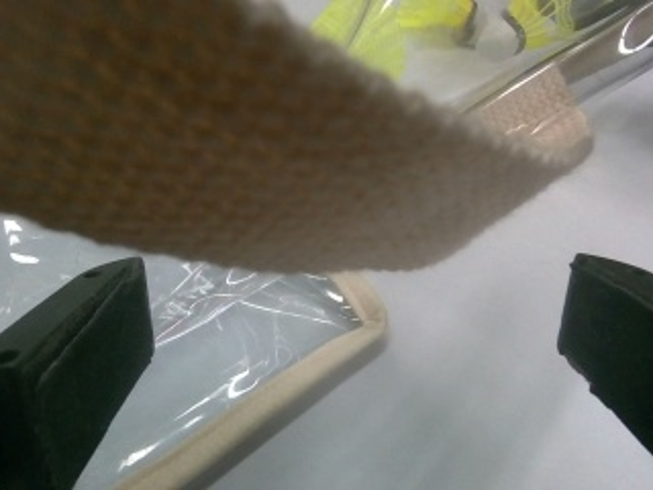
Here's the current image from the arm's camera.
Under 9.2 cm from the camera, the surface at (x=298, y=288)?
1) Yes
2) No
2)
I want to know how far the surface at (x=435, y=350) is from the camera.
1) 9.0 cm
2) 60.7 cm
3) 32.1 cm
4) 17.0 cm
4)
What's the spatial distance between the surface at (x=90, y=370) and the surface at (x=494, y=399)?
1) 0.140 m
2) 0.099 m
1)
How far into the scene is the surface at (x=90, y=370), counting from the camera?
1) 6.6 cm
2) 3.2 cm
1)
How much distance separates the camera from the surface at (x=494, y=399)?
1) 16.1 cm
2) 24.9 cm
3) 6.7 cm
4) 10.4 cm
1)
